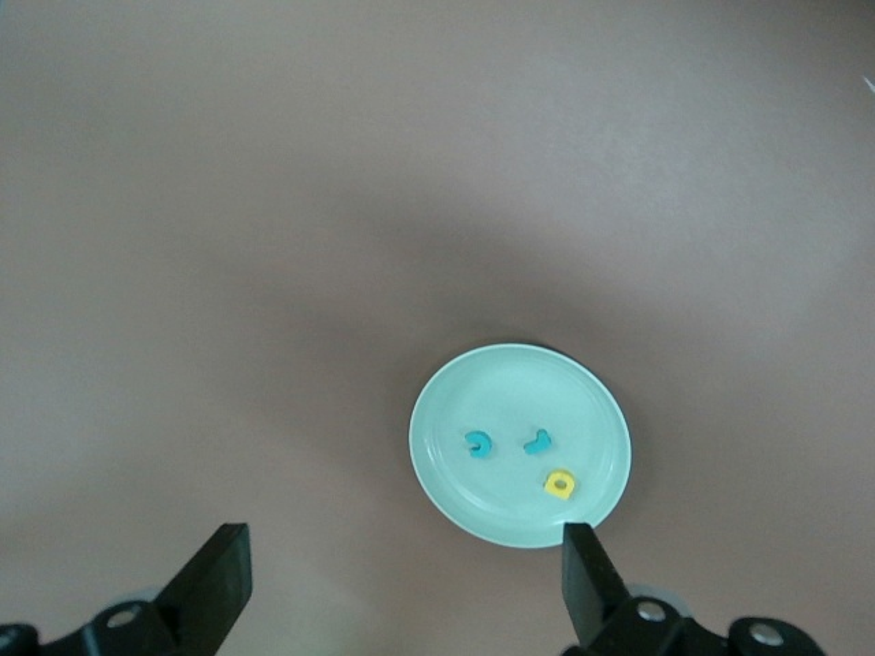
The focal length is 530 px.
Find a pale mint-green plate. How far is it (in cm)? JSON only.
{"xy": [509, 392], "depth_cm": 48.1}
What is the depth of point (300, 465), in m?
0.56
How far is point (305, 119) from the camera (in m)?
0.47
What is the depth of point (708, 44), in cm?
38.5
